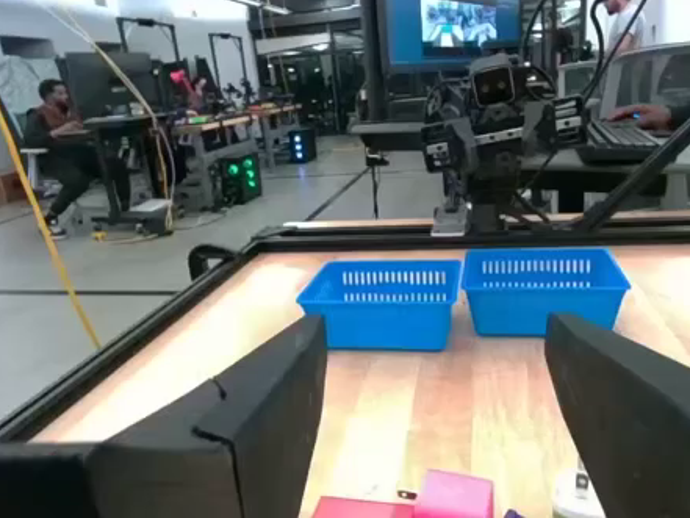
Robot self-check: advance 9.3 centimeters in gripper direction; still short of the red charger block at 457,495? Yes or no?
yes

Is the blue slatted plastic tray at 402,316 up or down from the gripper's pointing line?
It's down.

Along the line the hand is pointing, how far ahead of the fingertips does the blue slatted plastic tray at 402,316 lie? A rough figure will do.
Estimated 32 centimeters.

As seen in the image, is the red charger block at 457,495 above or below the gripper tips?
In the image, the red charger block at 457,495 is below the gripper tips.

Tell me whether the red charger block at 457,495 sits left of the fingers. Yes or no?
no

